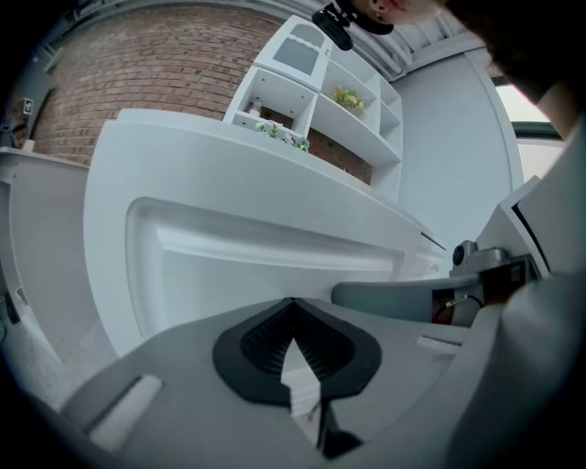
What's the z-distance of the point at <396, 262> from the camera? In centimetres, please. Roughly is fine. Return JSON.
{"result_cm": 15}
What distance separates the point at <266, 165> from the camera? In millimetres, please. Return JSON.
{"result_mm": 95}
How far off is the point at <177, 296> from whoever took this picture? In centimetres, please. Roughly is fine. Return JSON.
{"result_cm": 9}
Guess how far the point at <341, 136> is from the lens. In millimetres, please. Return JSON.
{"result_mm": 718}
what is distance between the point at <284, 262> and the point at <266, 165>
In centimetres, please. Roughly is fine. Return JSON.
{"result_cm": 8}
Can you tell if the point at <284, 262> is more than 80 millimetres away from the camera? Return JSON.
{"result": true}
